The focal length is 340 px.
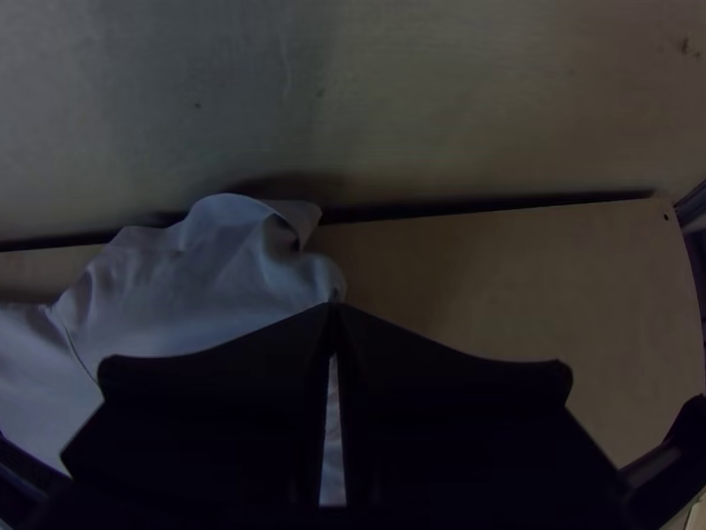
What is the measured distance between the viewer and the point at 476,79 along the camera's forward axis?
0.113 metres

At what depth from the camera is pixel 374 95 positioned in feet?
0.398

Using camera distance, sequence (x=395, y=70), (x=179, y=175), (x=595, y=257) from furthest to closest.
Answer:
1. (x=595, y=257)
2. (x=179, y=175)
3. (x=395, y=70)

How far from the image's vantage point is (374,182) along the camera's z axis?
182 millimetres

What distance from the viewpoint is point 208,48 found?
9.0 cm

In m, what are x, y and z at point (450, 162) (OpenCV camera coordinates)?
(0.052, -0.053, 0.168)

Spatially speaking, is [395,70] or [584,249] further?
[584,249]

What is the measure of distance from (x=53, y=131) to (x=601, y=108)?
0.279 meters

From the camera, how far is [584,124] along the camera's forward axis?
0.137m

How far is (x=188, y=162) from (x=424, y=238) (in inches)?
5.38

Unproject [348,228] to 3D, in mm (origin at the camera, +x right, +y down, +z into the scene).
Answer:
(-3, -21, 196)

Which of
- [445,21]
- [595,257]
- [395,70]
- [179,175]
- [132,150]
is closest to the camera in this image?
[445,21]

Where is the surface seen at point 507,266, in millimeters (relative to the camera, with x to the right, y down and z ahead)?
(93, 3, 189)

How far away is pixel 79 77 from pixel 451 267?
0.685 feet

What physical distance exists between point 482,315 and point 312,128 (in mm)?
135

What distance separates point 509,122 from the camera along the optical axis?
5.43 inches

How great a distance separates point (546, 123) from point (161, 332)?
22.1cm

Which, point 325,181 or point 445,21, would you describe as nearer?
point 445,21

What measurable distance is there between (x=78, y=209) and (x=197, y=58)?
0.166 m

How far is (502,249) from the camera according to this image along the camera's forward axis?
19.2 centimetres

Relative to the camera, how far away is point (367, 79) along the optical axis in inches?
4.43

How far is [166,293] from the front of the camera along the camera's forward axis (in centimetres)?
15.4

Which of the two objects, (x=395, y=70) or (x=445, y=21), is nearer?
(x=445, y=21)
